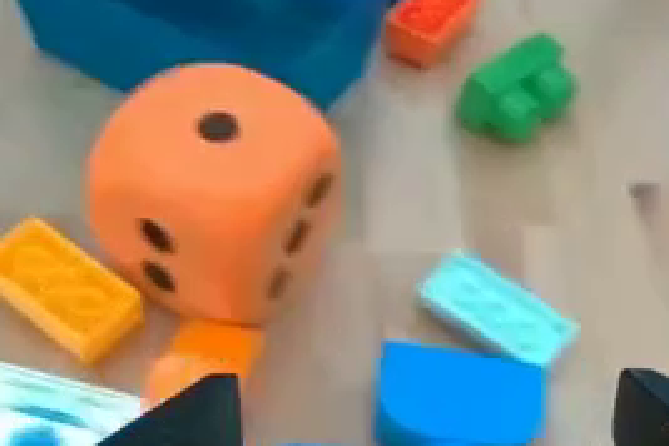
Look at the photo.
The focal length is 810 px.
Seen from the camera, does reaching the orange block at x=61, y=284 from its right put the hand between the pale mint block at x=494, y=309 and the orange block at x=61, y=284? yes
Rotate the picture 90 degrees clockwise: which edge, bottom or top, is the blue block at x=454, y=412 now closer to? bottom
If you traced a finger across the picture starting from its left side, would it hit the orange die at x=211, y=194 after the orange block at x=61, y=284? yes
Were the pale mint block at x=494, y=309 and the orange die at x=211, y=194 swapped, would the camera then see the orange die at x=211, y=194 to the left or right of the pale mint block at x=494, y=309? right
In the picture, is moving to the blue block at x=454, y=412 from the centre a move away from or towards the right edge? towards
